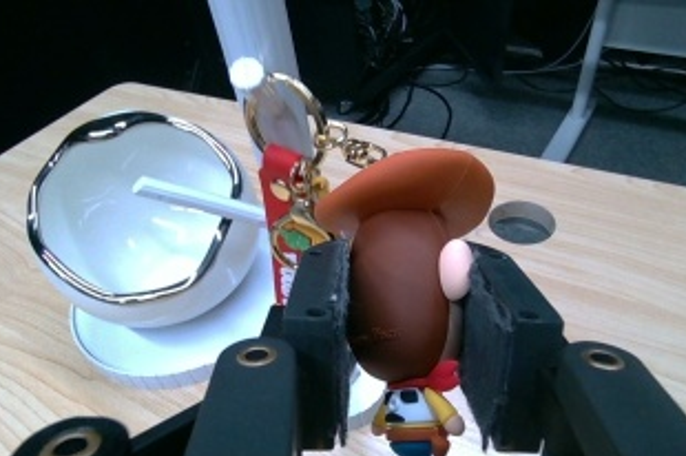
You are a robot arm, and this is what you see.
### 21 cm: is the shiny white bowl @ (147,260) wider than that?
Nope.

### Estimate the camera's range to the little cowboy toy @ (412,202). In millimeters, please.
104 mm.

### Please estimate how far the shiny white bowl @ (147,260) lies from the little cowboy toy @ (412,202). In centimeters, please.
28.6 cm or so.

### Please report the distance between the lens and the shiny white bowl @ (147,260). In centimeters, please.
It's roughly 33.9 cm from the lens.

